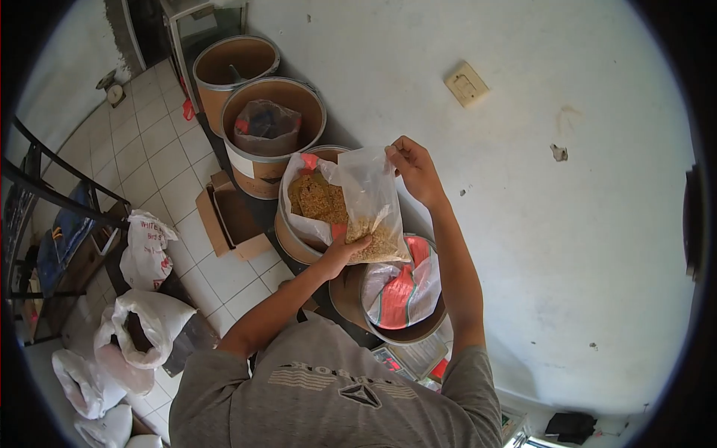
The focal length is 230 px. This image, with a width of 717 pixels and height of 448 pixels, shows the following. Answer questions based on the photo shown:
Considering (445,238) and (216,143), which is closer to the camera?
(445,238)

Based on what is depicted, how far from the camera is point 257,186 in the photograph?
2.748 feet

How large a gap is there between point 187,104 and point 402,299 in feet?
5.88

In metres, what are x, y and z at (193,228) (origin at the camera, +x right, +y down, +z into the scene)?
(-0.955, 0.030, 1.146)

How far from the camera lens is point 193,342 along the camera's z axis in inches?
37.89

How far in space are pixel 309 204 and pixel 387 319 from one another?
472 millimetres

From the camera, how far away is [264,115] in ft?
2.81

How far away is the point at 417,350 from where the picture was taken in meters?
1.04

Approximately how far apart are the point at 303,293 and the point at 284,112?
751mm

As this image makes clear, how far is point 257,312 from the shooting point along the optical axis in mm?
384

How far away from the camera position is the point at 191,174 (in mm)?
1251

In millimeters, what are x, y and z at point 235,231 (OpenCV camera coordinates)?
(-618, 40, 1109)

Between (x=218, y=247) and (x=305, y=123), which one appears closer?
(x=305, y=123)

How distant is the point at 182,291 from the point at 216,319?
0.28 m

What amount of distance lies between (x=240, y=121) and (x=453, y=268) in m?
0.83

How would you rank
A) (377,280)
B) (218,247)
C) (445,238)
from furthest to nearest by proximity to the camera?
(218,247) → (377,280) → (445,238)

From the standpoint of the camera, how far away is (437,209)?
337 millimetres

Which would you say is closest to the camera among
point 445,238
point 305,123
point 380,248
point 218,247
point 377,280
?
point 445,238

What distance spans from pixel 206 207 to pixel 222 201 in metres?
0.12

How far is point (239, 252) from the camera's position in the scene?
1.21 meters

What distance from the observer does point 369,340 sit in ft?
3.41

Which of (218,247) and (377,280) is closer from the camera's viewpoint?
(377,280)

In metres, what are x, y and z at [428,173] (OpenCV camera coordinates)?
(0.117, -0.077, 0.334)
